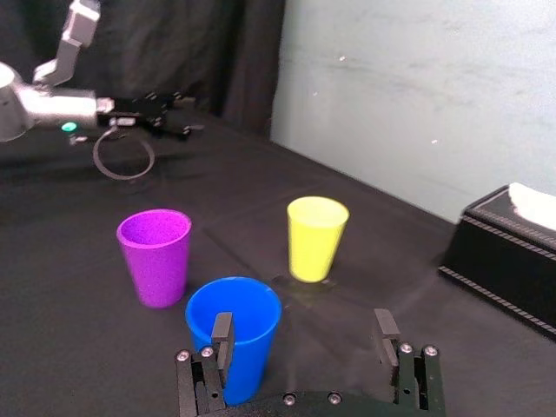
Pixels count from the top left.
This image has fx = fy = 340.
Input: I'd like the distance from the camera to the lime cup seen at (x=315, y=239). Measure in mm.
Output: 351 millimetres
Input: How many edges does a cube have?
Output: Twelve edges
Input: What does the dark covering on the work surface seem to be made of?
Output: It seems to be made of fabric.
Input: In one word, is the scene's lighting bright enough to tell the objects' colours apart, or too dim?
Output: Bright
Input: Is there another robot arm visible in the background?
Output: Yes, there is.
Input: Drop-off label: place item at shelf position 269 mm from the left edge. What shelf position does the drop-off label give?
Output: The label gives a position of 269 mm from the left edge.
Input: Okay, how far behind the blue cup seen at (x=243, y=321) does pixel (x=349, y=268) sit (mm)?
Output: 140 millimetres
